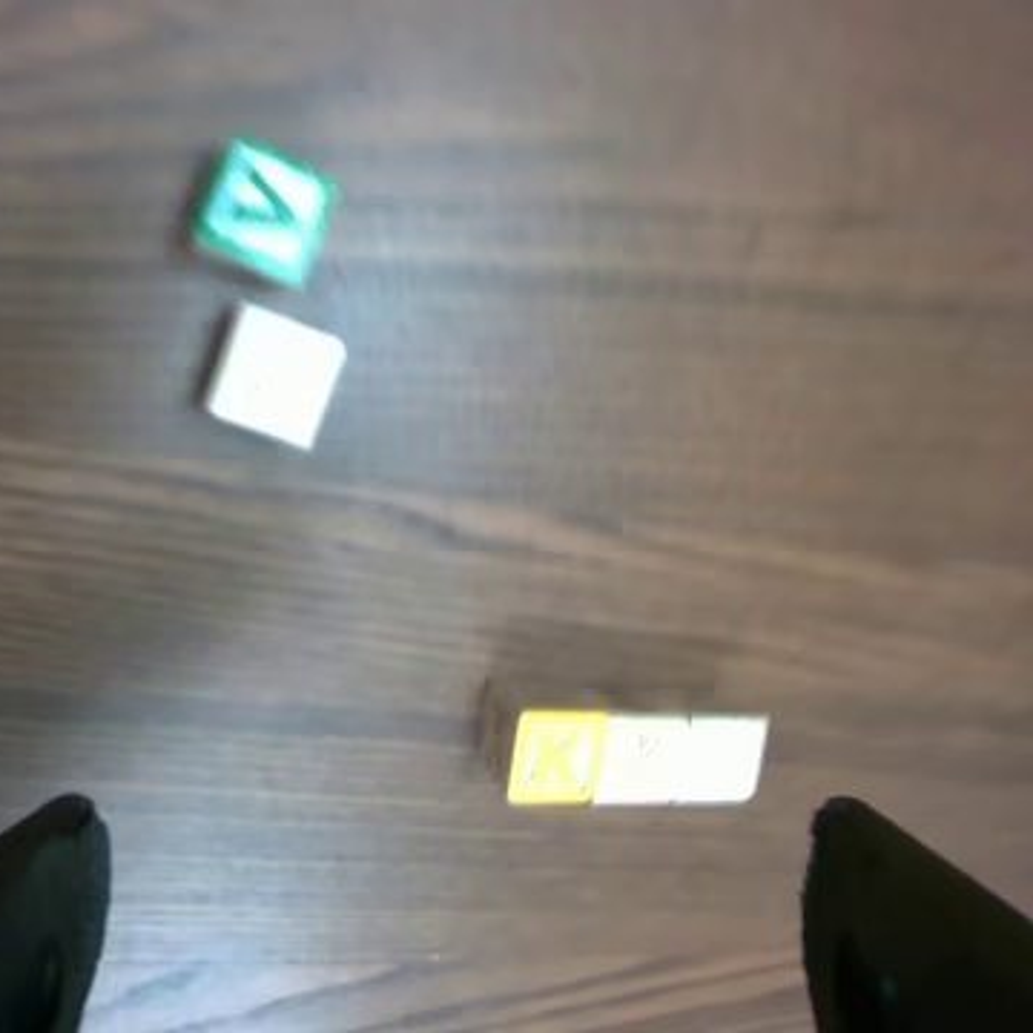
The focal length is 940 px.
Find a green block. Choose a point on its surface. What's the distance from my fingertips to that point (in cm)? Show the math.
Where the fingertips would meet: at (432, 848), depth ≈ 9.5 cm
Green block: at (271, 199), depth ≈ 24.0 cm
Ahead = object depth − fingertip depth = 24.0 − 9.5 = 14.5 cm
Right of the fingertips ≈ -4.3 cm
Down from the fingertips ≈ -11.6 cm
Distance = √(ahead² + right² + down²) = √(14.5² + (-4.3)² + (-11.6)²) = 19.1 cm
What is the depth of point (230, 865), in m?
0.298
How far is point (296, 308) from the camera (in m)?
0.277
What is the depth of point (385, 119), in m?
0.275
